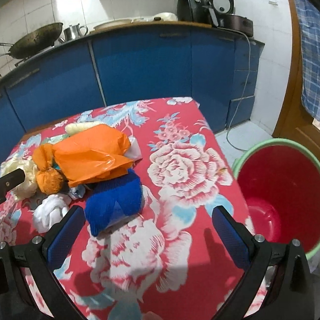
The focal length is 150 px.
Depth estimate for the white crumpled wad at (52, 214), please. (in mm) Roughly is fine. Say it as you would aloud. one hundred twenty-two millimetres
the spot at (253, 118) or the orange plastic bag at (91, 155) nearer to camera the orange plastic bag at (91, 155)
Quick one: depth of the spot at (267, 144) (mm)? Roughly is fine. Say it as you would aloud. two hundred fifty-six millimetres
The spot at (103, 126) — depth (mm)? Roughly is fine. Say it as you would aloud. one hundred ninety-one millimetres
